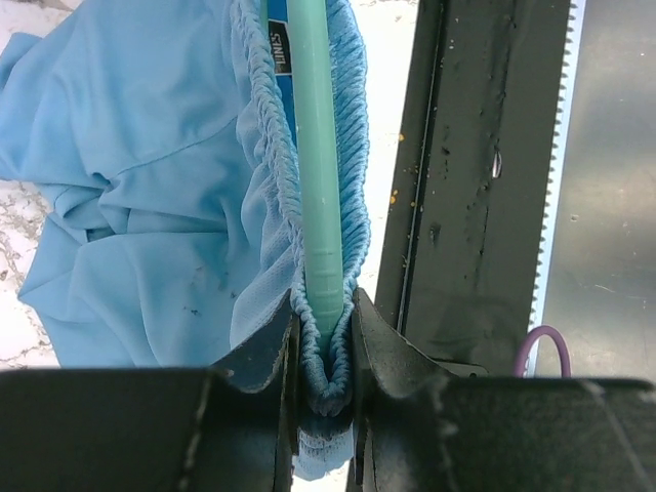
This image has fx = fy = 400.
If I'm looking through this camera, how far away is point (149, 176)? 11.2 in
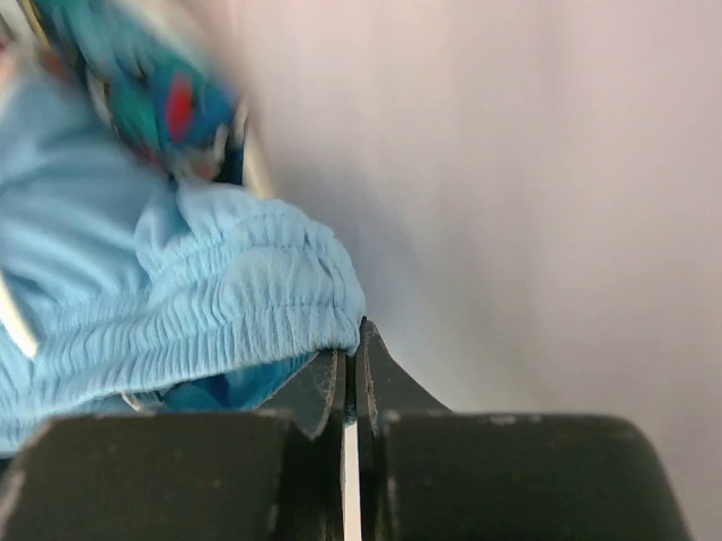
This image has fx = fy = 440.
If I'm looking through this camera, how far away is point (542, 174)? 8.7 in
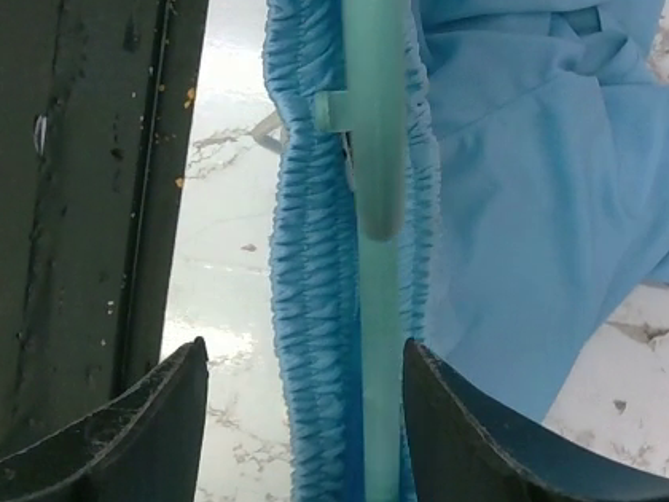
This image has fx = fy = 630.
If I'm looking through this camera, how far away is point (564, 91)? 13.6 in
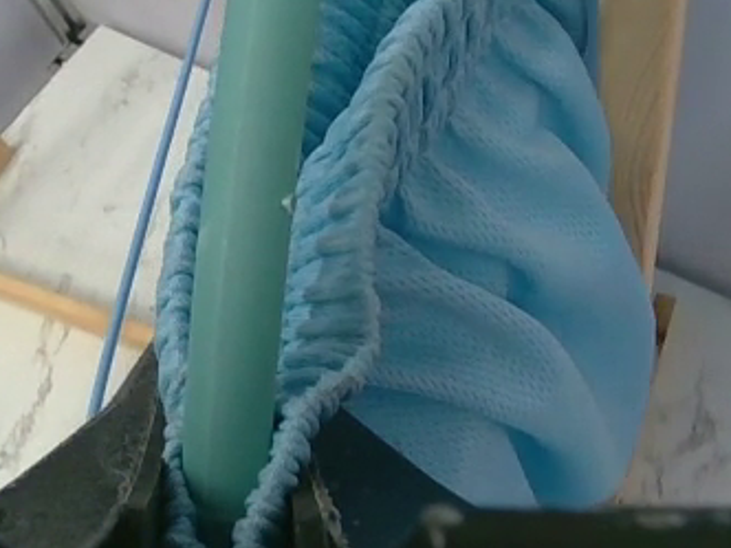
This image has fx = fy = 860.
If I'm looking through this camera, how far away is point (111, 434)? 3.8 in
